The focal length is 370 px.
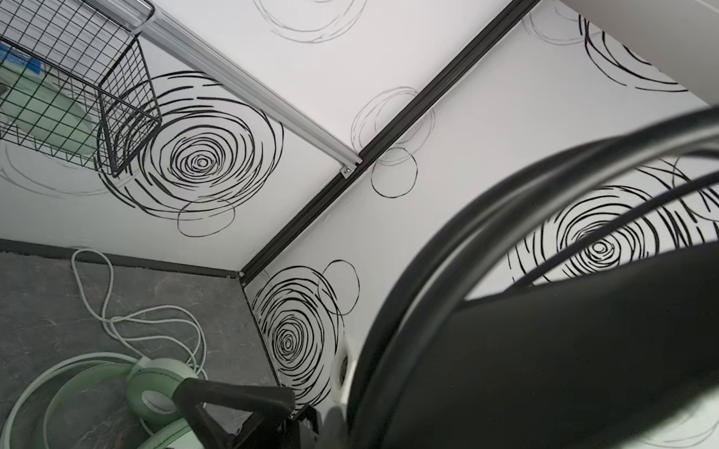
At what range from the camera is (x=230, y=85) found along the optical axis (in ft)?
1.828

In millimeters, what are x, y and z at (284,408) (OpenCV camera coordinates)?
(-52, 118, 259)

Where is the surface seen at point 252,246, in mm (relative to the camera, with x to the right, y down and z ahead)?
(-274, 53, 952)

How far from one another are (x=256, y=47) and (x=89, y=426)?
0.560 m

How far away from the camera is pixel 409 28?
2.234 ft

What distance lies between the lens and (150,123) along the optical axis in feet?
1.848

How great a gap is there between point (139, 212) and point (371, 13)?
0.542 m

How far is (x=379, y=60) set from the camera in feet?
2.309

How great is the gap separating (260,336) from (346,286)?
0.234 m

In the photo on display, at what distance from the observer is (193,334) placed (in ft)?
2.424

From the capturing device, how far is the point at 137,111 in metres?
0.530

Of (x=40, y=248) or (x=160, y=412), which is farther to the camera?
(x=40, y=248)

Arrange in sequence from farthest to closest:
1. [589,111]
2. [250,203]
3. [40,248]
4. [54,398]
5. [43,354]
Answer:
[250,203]
[589,111]
[40,248]
[43,354]
[54,398]

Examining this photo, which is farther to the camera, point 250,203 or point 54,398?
point 250,203

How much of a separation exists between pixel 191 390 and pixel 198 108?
0.486 meters

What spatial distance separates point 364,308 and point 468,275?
77.4 centimetres

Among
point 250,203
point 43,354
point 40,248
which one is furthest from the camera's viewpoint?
point 250,203

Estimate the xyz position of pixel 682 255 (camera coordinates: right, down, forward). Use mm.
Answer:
(69, 6, 79)

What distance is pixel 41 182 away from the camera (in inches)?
22.26

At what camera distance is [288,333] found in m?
0.917

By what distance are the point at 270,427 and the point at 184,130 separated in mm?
516

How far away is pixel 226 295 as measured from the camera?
0.879 m

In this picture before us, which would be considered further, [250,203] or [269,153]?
[250,203]
